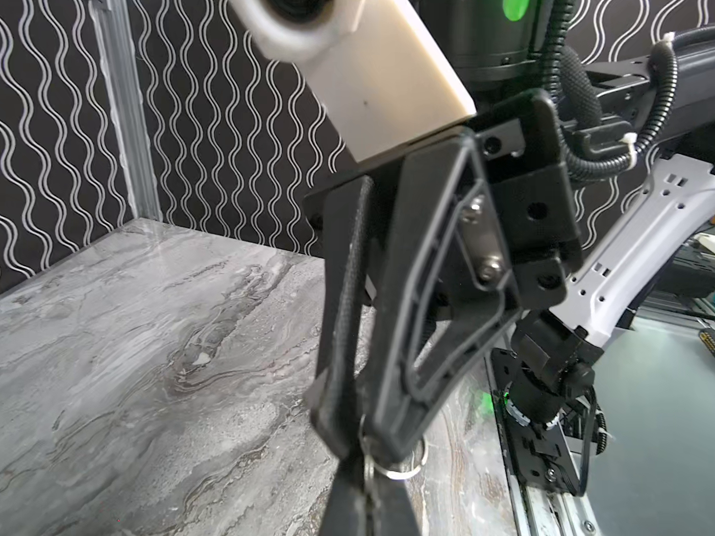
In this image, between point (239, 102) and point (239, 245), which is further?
point (239, 245)

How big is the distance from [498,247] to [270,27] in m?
0.093

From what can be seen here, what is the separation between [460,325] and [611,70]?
228 mm

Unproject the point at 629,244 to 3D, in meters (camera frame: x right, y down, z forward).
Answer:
(0.277, -0.023, 0.335)

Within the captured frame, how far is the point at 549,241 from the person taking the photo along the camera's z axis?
4.74 inches

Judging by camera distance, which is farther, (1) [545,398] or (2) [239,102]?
(2) [239,102]

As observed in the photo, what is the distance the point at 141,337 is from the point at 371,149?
49.1 cm

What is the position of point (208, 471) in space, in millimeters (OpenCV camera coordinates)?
(-150, 193, 360)

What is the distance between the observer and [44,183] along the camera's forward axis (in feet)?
1.894

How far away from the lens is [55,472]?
0.344m

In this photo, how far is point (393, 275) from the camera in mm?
88

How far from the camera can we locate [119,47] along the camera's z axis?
623 millimetres

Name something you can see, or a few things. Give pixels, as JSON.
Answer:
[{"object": "key ring", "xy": [400, 464]}]

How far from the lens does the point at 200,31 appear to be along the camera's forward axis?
59.2 centimetres

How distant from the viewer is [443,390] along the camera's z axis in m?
0.095

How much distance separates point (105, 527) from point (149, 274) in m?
0.372

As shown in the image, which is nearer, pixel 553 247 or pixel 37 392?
pixel 553 247

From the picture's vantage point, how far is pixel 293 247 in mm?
777
